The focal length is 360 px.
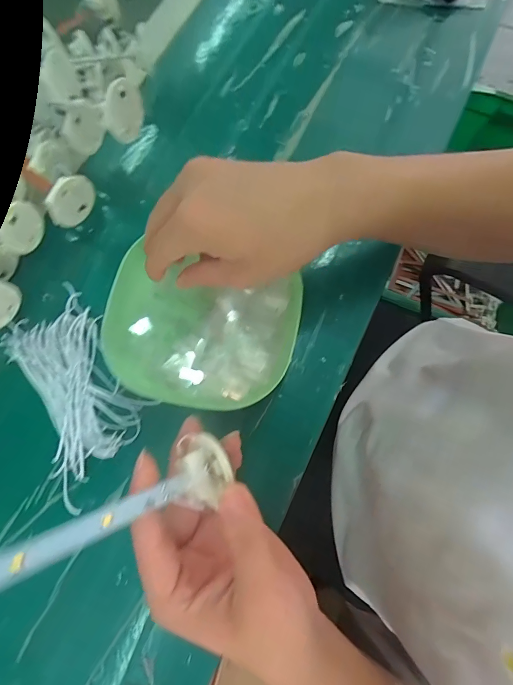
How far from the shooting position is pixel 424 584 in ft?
0.828

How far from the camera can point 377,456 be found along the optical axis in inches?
13.67

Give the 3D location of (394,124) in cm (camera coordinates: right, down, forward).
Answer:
(14.5, -22.9, 37.4)

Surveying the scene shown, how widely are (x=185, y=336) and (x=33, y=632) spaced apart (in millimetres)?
230

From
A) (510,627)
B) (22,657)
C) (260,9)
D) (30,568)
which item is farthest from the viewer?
(260,9)

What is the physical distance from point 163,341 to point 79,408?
0.081m

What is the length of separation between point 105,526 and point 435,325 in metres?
0.437

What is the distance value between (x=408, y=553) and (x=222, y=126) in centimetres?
41.2

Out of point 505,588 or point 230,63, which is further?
point 230,63

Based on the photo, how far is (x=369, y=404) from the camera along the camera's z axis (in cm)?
41.2

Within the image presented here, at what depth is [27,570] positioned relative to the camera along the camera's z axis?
13.5cm

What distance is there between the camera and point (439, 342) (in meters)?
0.447

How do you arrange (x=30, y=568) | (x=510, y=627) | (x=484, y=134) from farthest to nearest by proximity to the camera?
(x=484, y=134), (x=510, y=627), (x=30, y=568)

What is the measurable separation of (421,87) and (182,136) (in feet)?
0.799

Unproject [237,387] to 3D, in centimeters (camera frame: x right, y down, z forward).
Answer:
(-1.5, 3.4, 26.9)

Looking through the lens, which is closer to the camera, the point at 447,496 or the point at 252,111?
the point at 447,496

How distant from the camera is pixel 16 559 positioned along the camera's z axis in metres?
0.134

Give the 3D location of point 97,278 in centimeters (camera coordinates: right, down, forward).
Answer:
(-15.4, -6.2, 34.6)

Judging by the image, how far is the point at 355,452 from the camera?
0.411 m

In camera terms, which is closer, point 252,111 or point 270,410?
point 270,410

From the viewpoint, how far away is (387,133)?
0.385 m

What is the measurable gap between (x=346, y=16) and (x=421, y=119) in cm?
14.0

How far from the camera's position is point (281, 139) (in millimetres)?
340
